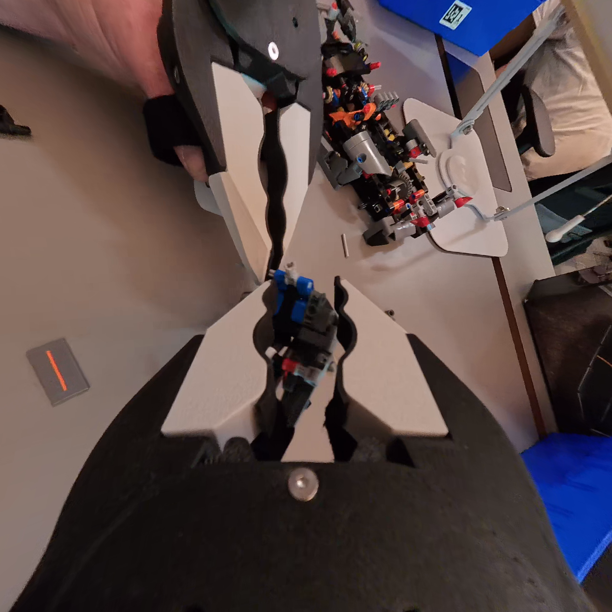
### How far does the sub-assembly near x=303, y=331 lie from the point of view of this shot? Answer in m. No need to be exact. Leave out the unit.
0.14

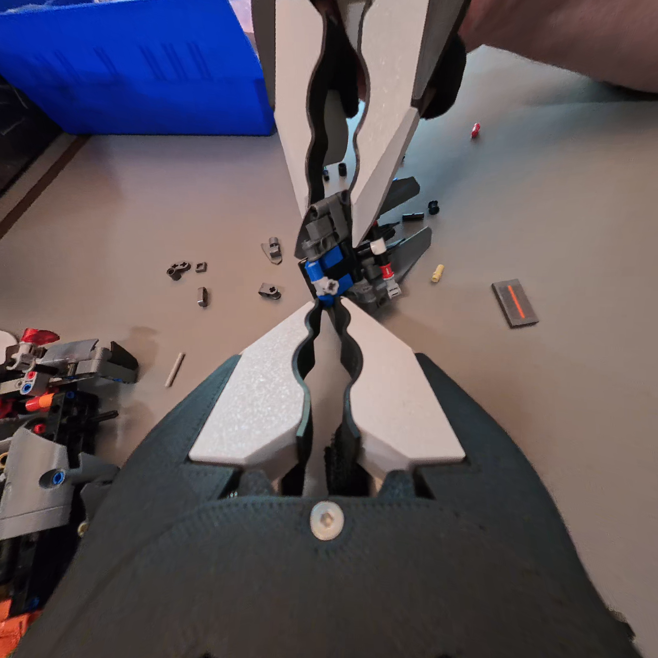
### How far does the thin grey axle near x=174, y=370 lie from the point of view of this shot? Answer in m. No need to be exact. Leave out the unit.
0.19

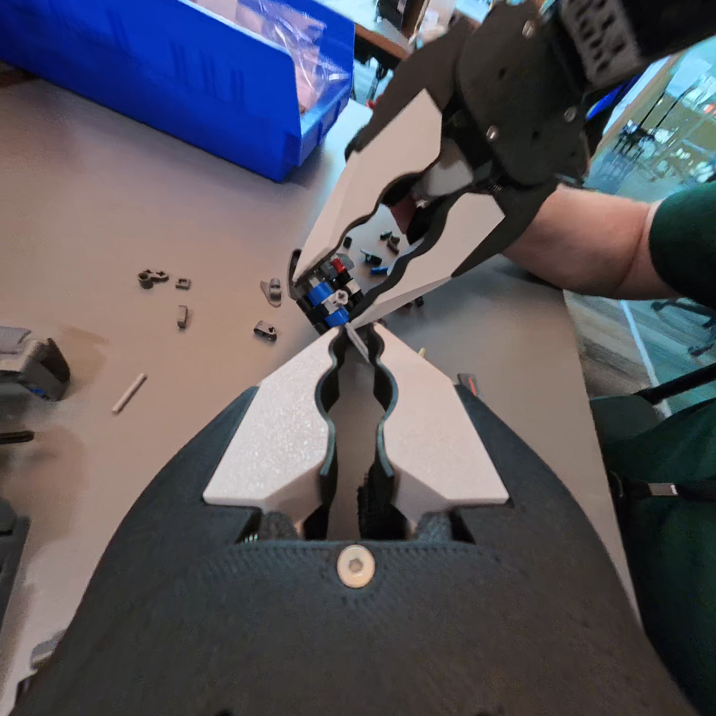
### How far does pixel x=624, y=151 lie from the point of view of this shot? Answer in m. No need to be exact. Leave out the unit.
3.41

